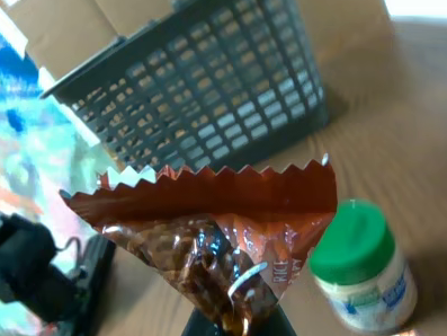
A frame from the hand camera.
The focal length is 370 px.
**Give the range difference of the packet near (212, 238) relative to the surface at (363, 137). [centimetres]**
-42.5

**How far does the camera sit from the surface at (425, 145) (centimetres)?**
42.6

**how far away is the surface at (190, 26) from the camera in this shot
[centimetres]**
49.9

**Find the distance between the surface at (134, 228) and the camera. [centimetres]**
9.0

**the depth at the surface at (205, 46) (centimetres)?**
51.6

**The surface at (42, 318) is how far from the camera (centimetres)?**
47.7

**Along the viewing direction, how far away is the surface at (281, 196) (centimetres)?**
9.0

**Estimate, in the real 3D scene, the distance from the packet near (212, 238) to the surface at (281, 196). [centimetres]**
2.0

